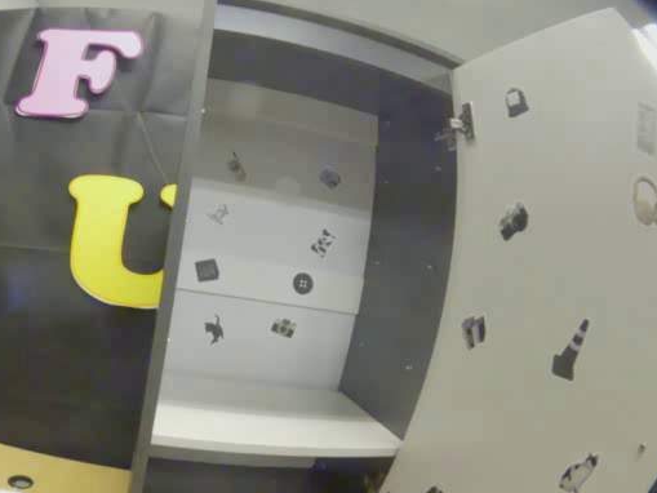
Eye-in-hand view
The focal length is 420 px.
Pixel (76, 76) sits 80.4 centimeters from the camera.
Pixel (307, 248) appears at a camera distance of 78.3 centimeters.
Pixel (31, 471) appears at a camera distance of 58.7 centimeters.
